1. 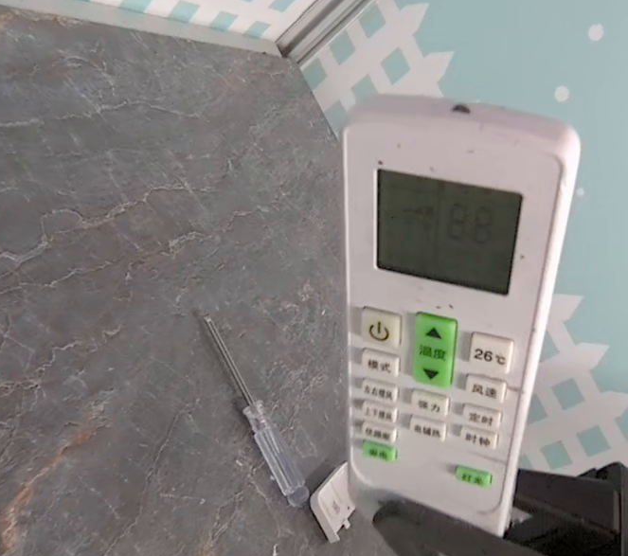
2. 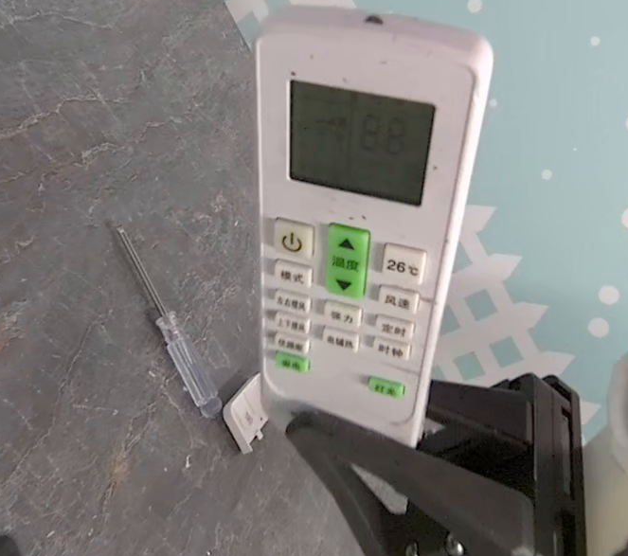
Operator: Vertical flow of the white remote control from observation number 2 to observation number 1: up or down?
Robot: down
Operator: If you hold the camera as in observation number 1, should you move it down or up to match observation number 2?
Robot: down
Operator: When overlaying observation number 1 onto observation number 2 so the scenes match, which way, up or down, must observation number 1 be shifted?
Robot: up
